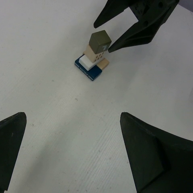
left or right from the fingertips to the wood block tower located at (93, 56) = right
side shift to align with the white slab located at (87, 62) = right 2.6 cm
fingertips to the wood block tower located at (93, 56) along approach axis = 19.9 cm
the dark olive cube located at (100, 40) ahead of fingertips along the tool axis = 19.7 cm
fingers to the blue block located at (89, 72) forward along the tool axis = 19.8 cm
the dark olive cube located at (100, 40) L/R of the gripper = right
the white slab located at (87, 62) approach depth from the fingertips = 20.5 cm
